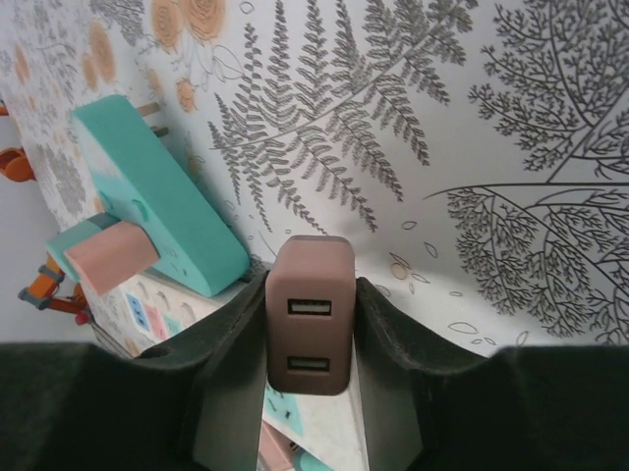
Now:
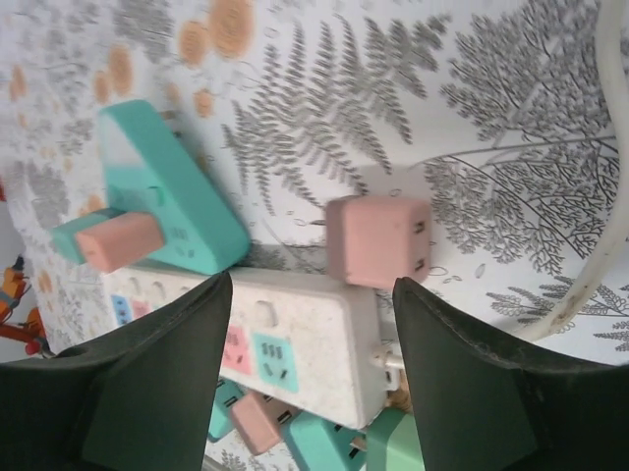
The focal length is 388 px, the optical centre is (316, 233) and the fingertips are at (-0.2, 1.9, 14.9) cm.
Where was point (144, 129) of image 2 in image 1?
[119, 134]
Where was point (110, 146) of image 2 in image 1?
[89, 153]
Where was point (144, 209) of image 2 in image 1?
[134, 221]
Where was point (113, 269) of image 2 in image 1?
[103, 292]
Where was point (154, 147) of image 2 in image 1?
[132, 154]
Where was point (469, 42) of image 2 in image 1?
[515, 21]
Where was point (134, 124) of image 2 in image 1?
[107, 127]
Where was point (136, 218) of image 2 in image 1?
[125, 232]
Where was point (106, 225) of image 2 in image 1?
[92, 243]
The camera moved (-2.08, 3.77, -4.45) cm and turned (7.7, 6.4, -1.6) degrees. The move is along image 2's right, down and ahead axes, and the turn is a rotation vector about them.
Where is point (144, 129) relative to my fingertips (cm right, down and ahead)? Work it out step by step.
In image 1: (119, 134)
Lens distortion: small
Without the rotation = (119, 134) rotated by (-7.7, -6.4, 1.6) degrees = (70, 177)
Parallax in x = 70 - 144 = -74 px
Pixels from centre = 70 - 316 = -246 px
Depth = (focal length * move right - pixels from centre * move ahead) / parallax = (388 * (-2.08) - (-246) * (-4.45)) / (-74) = (-807.04 - 1094.7) / (-74) = -1901.74 / (-74) = 25.7 cm
Right of the camera ≈ -11.5 cm
Down from the camera ≈ -7.0 cm
Offset = (right, down, depth) - fingertips = (-11.5, -7.0, 25.7) - (-0.2, 1.9, 14.9) = (-11.3, -8.9, 10.8) cm
Would the fingertips close on that exact spot? no
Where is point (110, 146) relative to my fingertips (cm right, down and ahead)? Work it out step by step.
In image 1: (89, 153)
Lens distortion: small
Without the rotation = (89, 153) rotated by (-7.7, -6.4, 1.6) degrees = (34, 195)
Parallax in x = 34 - 110 = -76 px
Pixels from centre = 34 - 316 = -282 px
Depth = (focal length * move right - pixels from centre * move ahead) / parallax = (388 * (-2.08) - (-282) * (-4.45)) / (-76) = (-807.04 - 1254.9) / (-76) = -2061.94 / (-76) = 27.1 cm
Right of the camera ≈ -14.5 cm
Down from the camera ≈ -6.2 cm
Offset = (right, down, depth) - fingertips = (-14.5, -6.2, 27.1) - (-0.2, 1.9, 14.9) = (-14.3, -8.1, 12.2) cm
Would the fingertips close on that exact spot? no
